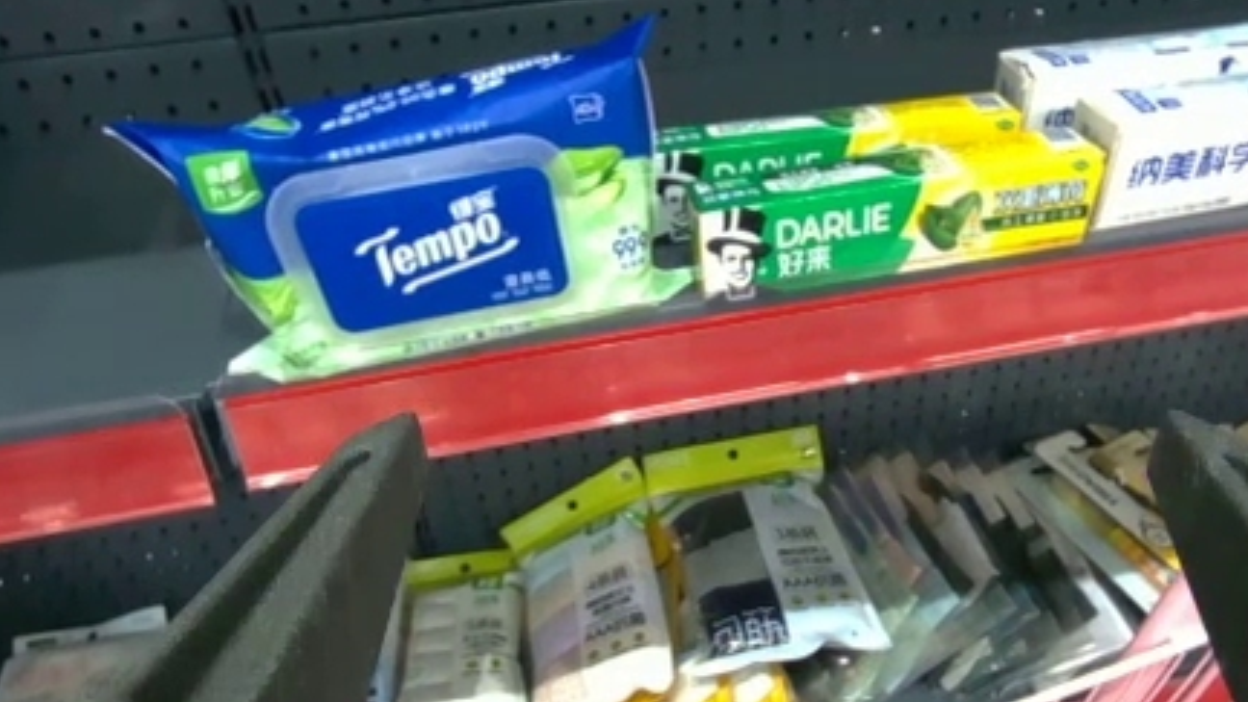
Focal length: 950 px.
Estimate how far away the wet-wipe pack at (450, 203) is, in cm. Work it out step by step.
Actual size ≈ 17.2 cm
Edge pixels: (216, 249), (650, 164)
Size in pixels = √((650 - 216)² + (249 - 164)²) = 442 px
Distance from the camera = focal length × actual size / size in pixels = 950 × 17.2 / 442 = 37.0 cm
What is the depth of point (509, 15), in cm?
59.8
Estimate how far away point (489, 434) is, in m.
0.434
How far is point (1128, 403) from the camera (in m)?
0.931
